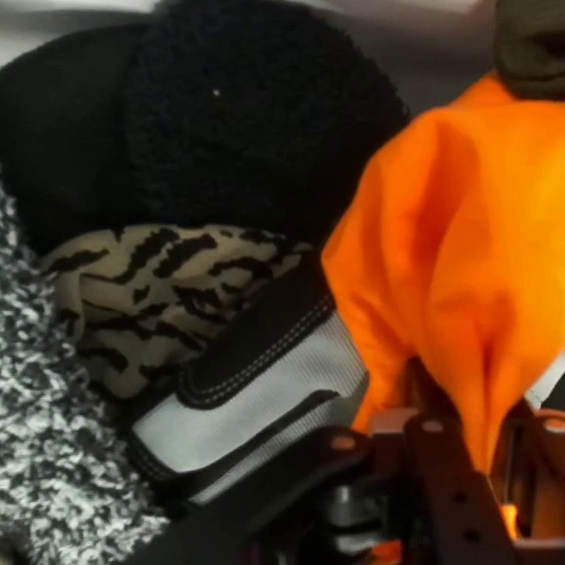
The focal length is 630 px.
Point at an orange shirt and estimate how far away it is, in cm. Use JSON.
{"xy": [503, 238], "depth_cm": 12.5}
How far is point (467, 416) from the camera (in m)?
0.125
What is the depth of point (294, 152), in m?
0.169
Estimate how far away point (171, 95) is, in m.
0.162
